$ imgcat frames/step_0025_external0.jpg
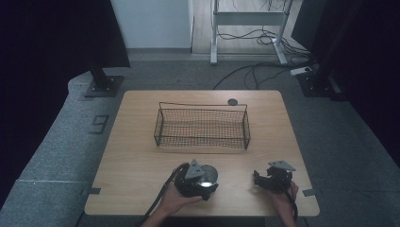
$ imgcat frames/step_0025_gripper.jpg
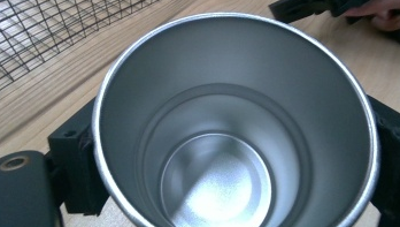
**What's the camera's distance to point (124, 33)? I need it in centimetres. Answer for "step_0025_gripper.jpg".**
24.0 centimeters

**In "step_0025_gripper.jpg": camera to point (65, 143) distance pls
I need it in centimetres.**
6.9 centimeters

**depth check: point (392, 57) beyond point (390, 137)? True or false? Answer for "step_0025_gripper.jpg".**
True

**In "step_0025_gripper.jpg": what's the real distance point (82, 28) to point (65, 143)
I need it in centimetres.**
20.9 centimeters

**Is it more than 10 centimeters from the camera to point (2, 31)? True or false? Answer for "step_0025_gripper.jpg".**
True

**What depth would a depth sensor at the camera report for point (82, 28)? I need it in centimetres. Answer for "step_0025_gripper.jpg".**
24.2 centimeters

